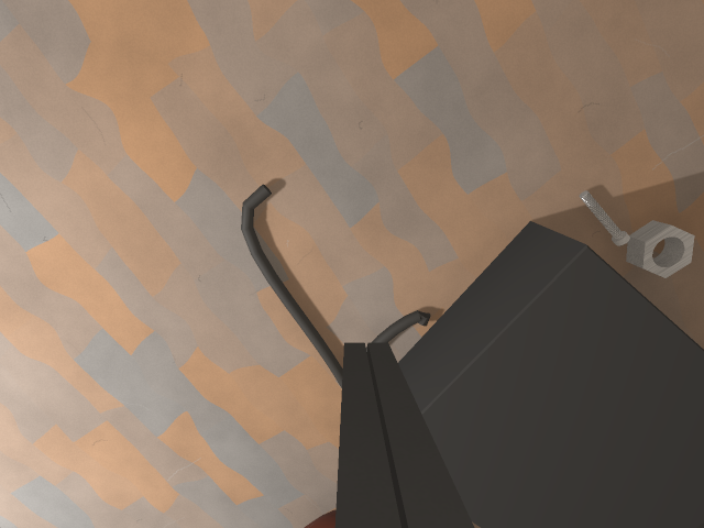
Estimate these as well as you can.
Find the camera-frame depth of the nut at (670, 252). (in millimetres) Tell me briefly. Roughly 234 mm from the viewpoint.
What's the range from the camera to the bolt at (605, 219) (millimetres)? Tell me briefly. Depth: 226 mm.
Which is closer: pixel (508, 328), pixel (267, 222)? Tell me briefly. Looks like pixel (508, 328).
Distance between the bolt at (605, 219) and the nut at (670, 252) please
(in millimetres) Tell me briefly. Somewhere around 44 mm.
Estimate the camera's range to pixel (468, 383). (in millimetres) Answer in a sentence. That's 196 mm.
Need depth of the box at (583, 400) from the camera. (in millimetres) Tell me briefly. Depth: 202 mm.
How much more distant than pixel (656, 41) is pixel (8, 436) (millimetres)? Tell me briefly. Close to 50 mm.
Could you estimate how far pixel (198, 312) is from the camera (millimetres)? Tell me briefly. Around 237 mm.
